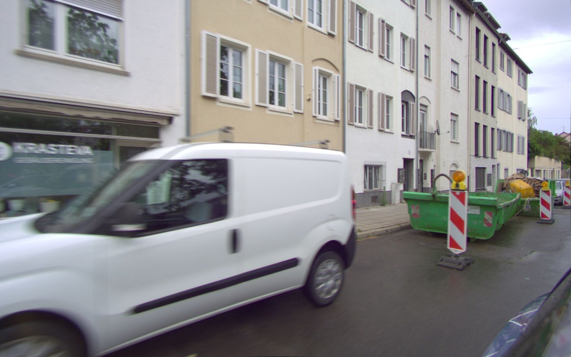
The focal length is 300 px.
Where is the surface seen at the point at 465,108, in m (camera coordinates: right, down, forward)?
(12.40, -4.34, 19.94)

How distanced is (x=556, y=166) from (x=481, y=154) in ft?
113

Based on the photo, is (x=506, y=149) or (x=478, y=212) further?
(x=506, y=149)

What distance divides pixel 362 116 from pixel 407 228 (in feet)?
19.2

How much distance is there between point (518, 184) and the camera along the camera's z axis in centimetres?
1238

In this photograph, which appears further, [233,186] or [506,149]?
[506,149]

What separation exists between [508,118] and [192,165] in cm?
3263

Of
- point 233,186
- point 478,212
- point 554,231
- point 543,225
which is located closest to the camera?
point 233,186

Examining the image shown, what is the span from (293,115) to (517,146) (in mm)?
29904

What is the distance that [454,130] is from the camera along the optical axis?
62.5ft

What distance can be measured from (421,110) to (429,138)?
1748mm

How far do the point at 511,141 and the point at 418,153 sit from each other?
58.6ft

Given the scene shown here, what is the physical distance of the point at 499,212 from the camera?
6.52 m

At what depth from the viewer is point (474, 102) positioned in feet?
66.9

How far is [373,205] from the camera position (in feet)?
43.2

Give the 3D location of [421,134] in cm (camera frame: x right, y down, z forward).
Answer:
(840, -234, 1770)

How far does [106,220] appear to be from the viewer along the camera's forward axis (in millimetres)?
3439

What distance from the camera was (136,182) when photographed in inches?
87.5

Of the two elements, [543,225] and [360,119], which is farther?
[360,119]

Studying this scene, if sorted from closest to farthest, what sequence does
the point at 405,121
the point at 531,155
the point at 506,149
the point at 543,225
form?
the point at 543,225, the point at 405,121, the point at 506,149, the point at 531,155

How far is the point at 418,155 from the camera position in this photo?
15.8 m

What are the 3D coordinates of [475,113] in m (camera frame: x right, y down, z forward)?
(13.48, -4.14, 20.56)

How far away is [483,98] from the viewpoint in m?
21.6
